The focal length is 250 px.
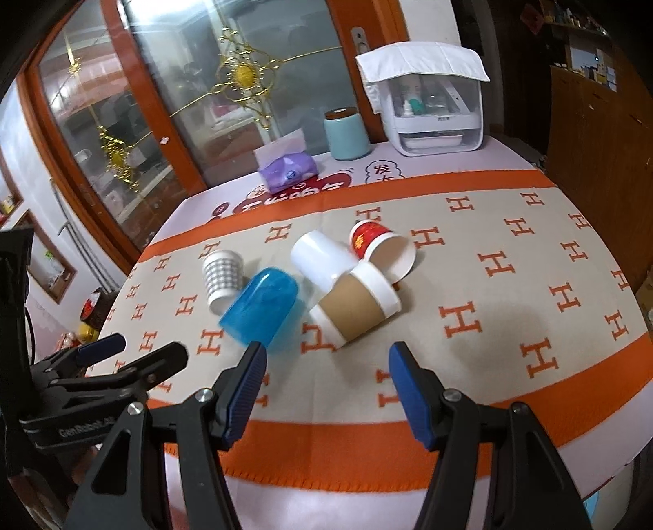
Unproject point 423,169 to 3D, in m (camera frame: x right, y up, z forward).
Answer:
(0.220, 0.253, 0.499)

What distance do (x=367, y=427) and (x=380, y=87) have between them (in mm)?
618

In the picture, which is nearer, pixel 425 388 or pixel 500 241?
pixel 425 388

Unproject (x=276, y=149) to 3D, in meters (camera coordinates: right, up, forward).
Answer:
(-0.121, 0.312, 0.526)

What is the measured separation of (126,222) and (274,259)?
1.287m

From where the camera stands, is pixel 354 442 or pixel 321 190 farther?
pixel 321 190

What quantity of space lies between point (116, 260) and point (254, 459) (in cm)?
144.7

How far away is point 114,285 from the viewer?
1.186 metres

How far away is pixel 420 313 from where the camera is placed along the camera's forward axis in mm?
284

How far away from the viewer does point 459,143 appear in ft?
1.652

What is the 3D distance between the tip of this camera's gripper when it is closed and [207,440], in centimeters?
8.2

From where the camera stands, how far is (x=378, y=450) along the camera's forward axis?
7.80 inches

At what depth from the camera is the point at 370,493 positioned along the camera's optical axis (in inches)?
6.68

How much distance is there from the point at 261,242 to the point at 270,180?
7.66 inches

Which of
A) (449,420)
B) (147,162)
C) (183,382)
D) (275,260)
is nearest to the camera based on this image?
(449,420)

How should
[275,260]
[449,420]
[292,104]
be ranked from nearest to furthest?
[449,420] < [275,260] < [292,104]

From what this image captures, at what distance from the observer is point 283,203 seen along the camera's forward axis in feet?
1.775

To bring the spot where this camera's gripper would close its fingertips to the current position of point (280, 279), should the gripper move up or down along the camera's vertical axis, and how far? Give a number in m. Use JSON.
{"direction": "up", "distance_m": 0.038}

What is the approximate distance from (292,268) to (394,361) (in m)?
0.300

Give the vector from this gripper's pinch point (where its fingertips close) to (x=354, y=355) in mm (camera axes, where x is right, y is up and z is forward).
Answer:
(30, -49, 145)

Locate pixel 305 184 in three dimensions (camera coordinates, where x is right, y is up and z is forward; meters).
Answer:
(-0.052, 0.233, 0.579)

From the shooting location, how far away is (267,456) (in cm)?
21.6

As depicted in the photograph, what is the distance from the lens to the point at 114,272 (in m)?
1.134

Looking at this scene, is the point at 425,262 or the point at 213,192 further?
the point at 213,192

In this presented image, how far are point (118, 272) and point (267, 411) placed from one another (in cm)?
152.1

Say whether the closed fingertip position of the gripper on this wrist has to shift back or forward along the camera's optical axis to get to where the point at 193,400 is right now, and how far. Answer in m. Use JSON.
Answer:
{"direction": "back", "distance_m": 0.056}

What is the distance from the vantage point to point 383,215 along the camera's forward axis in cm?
42.1
